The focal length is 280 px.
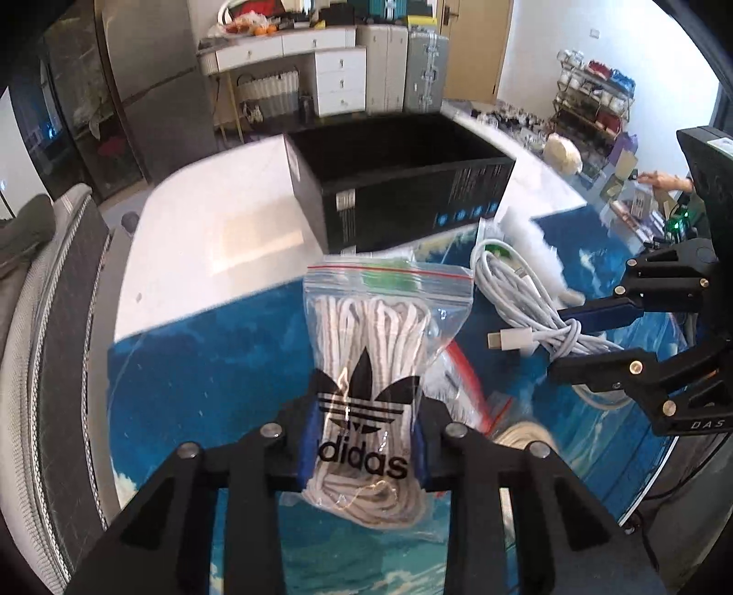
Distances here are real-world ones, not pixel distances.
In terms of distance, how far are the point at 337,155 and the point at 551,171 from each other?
0.322 meters

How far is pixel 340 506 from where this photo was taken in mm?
83

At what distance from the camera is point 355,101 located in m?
1.521

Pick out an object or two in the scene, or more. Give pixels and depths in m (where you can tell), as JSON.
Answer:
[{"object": "cable", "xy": [527, 302]}, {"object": "open black box", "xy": [402, 192], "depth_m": 0.175}]

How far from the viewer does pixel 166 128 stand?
1.074 meters

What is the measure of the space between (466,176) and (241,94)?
190.4 centimetres

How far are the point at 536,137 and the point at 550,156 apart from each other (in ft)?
5.498

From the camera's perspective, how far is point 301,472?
6.5 centimetres

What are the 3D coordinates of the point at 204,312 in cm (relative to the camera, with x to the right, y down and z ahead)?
(-12.0, 0.7, 18.8)

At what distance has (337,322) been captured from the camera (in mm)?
111

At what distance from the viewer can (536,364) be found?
6.62 inches

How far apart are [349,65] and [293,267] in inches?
70.72

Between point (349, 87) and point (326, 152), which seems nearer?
point (326, 152)

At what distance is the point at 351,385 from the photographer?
100 mm

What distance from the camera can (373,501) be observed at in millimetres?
82

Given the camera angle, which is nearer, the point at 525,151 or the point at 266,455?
the point at 266,455

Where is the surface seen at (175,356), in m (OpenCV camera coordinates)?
(-0.136, 0.038, 0.167)

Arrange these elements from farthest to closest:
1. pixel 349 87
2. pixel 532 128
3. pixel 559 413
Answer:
1. pixel 532 128
2. pixel 349 87
3. pixel 559 413
